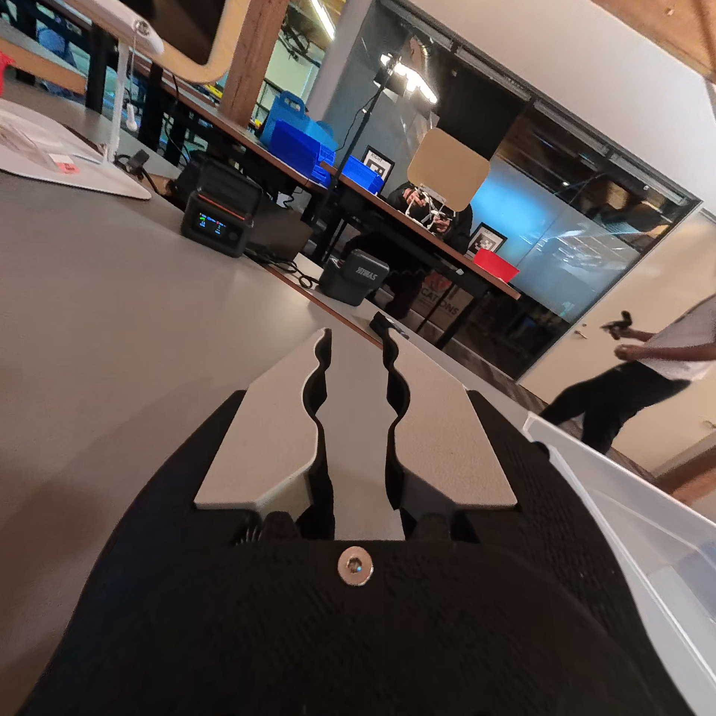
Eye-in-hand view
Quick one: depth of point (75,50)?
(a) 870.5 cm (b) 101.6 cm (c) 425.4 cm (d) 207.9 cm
d
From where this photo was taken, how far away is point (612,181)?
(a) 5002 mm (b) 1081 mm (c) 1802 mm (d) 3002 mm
d
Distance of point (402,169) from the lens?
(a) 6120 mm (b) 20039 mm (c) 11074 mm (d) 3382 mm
d
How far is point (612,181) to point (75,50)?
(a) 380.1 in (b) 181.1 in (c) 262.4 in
b
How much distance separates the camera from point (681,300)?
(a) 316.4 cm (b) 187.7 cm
a
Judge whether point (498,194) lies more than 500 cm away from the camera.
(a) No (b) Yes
a
